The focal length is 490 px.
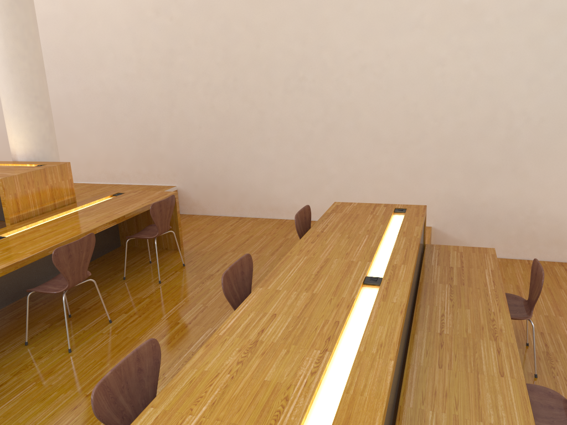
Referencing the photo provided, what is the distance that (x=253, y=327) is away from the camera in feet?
6.98

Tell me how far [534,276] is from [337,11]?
3.32 meters

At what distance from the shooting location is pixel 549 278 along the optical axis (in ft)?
15.4

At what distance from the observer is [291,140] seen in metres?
5.67

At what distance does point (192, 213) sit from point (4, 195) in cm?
267

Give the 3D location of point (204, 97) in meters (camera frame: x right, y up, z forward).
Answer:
(-0.95, 1.37, 5.87)

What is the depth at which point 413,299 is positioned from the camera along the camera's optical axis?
120 inches

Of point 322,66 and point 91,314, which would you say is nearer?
point 91,314

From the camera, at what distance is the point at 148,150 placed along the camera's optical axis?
6314 mm

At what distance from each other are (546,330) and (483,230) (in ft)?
5.40

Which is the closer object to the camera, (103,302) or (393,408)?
(393,408)

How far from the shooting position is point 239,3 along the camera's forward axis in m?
5.44

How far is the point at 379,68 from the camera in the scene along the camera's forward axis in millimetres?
5152

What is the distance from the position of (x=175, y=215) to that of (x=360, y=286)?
2.84m

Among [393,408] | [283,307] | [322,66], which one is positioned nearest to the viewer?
[393,408]

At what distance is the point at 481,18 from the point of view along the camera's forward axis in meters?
4.73

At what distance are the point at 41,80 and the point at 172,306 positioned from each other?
266cm

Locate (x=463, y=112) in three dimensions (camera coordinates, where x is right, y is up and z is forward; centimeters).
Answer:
(184, 102, 500)

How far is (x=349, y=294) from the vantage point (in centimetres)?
241

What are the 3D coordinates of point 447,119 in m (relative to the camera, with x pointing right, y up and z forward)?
(1.69, 0.96, 5.07)

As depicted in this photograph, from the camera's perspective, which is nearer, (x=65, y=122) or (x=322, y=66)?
(x=322, y=66)

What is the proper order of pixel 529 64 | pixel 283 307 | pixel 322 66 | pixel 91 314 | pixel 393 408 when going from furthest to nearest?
pixel 322 66
pixel 529 64
pixel 91 314
pixel 283 307
pixel 393 408

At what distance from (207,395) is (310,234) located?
5.92 feet
